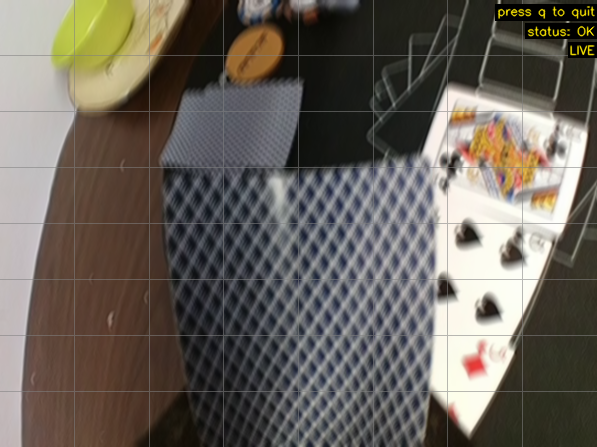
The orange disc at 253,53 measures 4.9 centimetres across.
